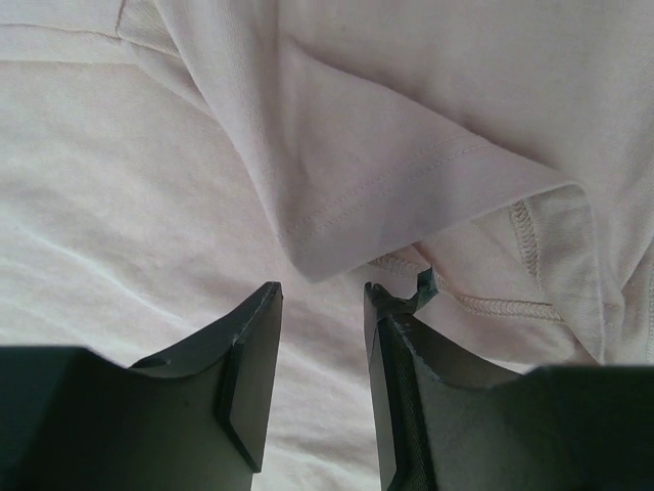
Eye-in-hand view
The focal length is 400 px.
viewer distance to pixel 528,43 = 126 millimetres
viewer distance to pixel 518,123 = 136 millimetres
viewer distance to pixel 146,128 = 166 millimetres
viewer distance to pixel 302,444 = 227 millimetres
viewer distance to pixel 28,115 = 176 millimetres
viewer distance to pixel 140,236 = 191 millimetres
